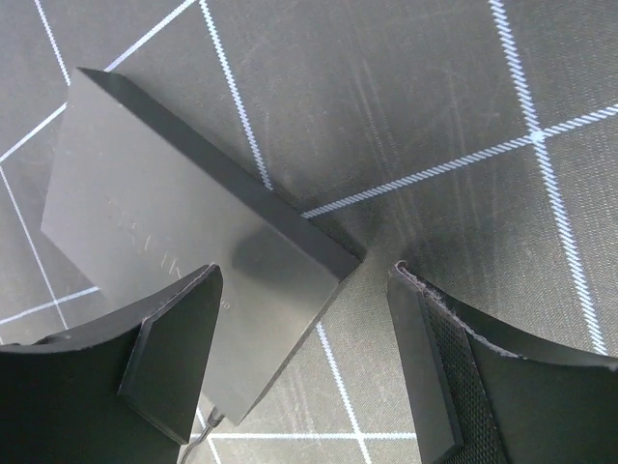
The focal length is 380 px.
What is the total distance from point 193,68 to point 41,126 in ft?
0.427

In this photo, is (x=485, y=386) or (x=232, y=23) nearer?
(x=485, y=386)

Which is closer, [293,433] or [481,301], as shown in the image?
[481,301]

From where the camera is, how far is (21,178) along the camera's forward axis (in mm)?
257

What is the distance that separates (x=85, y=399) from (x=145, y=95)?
16.4 centimetres

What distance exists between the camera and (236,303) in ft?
0.528

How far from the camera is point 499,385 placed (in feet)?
0.216

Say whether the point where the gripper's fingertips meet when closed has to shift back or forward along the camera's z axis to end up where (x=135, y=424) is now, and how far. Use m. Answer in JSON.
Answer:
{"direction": "back", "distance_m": 0.069}

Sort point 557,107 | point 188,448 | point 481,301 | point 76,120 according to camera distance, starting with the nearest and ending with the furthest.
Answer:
1. point 557,107
2. point 481,301
3. point 76,120
4. point 188,448

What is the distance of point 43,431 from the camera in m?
0.057

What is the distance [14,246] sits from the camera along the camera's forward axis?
0.281m

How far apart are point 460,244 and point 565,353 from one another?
0.072 m

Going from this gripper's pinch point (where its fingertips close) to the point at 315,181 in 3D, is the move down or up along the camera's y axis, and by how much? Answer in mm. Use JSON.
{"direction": "up", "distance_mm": 39}

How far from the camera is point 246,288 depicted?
0.157 meters

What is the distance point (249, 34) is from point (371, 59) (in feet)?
0.182

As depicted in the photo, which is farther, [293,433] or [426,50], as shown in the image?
[293,433]

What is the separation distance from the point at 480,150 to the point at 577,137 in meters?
0.028

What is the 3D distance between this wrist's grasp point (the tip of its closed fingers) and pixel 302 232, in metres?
0.018

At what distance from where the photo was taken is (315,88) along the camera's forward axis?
151 millimetres

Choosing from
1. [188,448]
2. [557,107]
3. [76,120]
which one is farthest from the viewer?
[188,448]

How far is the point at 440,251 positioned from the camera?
144 millimetres

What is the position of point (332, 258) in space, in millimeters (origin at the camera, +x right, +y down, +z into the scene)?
(9, 11, 149)

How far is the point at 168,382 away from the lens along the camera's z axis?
0.097 meters

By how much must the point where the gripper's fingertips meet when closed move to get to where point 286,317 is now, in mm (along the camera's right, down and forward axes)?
(-7, 16, 2)

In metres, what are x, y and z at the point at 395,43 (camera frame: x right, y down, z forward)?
(0.030, -0.067, 0.134)

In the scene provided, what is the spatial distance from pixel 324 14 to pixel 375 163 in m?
0.060

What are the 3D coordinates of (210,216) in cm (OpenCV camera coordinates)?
(-4.2, -0.6, 15.7)
